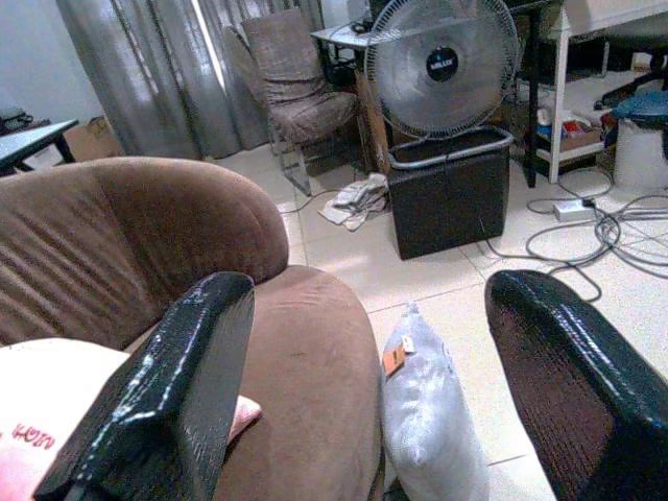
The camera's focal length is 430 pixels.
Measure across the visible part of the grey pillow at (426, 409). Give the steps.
Physical span ≈ 12.1 cm
Edges: (383, 424), (464, 397)
Span in pixels = √((464 - 383)² + (424 - 397)²) = 85 px
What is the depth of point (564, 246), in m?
1.319
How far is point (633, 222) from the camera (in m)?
1.339
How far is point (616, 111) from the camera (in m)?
1.412
